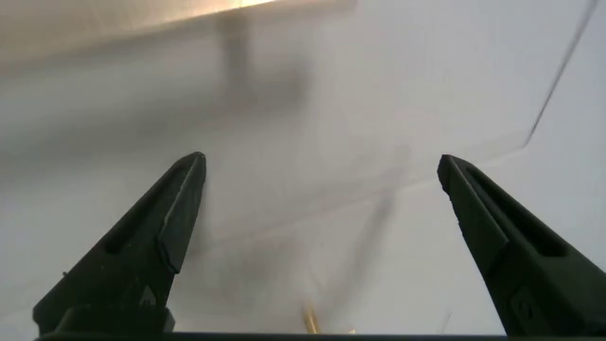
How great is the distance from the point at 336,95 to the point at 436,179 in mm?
83

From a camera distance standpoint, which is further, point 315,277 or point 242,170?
point 315,277

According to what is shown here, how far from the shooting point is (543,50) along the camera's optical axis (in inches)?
5.35

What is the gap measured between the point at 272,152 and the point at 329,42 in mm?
44

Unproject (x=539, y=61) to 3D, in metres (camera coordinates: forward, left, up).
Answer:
(0.139, -0.109, 0.051)

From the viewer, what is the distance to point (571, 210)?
251 mm

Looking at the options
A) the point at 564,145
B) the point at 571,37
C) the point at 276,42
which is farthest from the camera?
the point at 564,145

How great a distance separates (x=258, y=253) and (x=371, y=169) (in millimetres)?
68

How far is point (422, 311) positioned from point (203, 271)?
0.652ft

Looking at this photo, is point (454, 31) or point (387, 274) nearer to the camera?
point (454, 31)

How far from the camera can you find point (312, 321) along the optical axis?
0.676ft

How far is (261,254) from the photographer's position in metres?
0.151

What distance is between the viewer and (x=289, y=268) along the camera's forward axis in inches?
6.48

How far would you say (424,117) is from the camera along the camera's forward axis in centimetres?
13.6

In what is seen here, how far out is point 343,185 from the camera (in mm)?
143

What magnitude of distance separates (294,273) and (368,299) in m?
0.076

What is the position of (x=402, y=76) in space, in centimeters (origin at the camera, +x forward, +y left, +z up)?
(11.9, -3.9, 3.7)

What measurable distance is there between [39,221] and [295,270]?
0.371 ft

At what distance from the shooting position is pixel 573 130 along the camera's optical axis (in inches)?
7.15

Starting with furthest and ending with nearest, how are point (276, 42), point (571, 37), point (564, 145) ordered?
point (564, 145) → point (571, 37) → point (276, 42)

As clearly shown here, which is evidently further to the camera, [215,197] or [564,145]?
[564,145]

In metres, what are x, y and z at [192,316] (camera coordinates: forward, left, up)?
(0.160, 0.056, -0.075)

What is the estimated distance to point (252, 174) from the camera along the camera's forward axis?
123 millimetres
